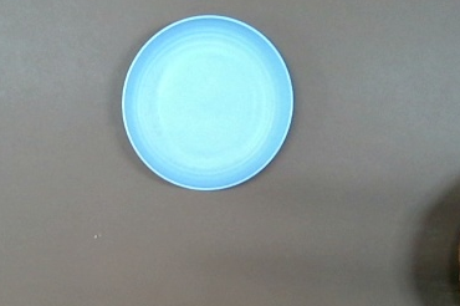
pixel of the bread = not in view
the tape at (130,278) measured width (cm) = not in the image
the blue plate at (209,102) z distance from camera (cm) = 57.6
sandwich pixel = not in this picture
